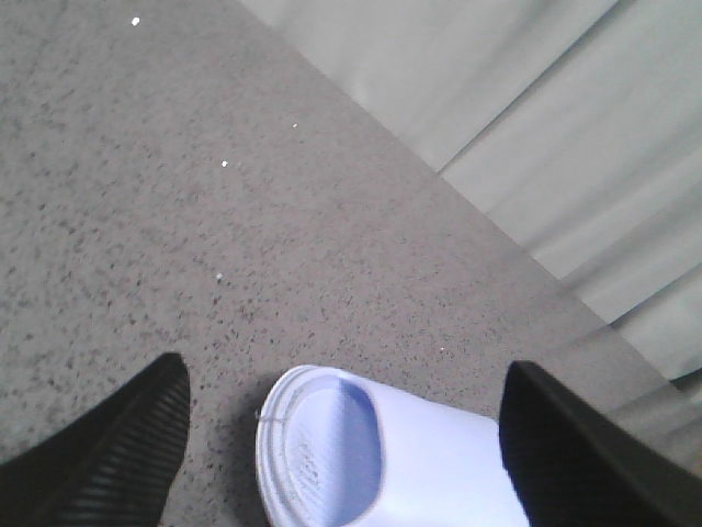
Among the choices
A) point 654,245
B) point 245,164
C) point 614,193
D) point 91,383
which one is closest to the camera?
point 91,383

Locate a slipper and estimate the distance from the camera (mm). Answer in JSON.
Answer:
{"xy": [362, 462], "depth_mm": 236}

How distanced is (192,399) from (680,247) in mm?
731

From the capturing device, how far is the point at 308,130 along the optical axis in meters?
0.477

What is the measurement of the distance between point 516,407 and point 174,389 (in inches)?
2.61

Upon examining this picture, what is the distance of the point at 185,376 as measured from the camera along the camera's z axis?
0.356 feet

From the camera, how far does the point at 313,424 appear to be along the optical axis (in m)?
0.242

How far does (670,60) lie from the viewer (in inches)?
24.34

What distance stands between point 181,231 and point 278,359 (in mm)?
85

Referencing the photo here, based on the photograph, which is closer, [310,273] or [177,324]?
[177,324]

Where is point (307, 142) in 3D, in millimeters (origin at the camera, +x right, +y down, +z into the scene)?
(-38, -85, 461)

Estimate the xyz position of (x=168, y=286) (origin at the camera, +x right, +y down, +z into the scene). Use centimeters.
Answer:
(-8.7, 2.1, 25.7)

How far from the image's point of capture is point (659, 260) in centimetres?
75.9

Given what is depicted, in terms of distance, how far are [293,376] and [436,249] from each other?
303 millimetres

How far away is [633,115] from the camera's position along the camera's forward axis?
664 mm

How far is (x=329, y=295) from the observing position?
347 millimetres

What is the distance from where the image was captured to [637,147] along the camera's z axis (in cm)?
68.2

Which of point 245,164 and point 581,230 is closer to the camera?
point 245,164
